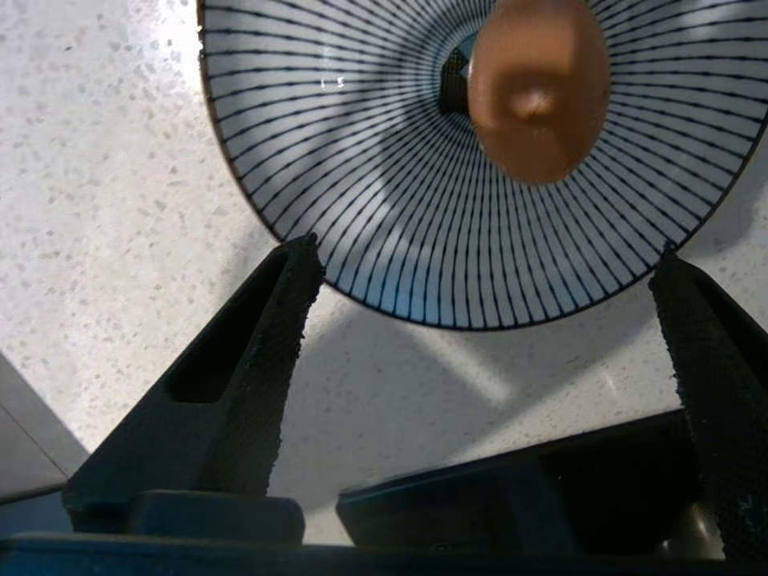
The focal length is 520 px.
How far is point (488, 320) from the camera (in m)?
0.20
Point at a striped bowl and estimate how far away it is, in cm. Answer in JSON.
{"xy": [404, 201], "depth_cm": 19.7}
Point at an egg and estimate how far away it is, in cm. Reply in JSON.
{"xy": [539, 97], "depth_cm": 14.7}
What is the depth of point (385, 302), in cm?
19.5
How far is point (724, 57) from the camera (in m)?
0.17
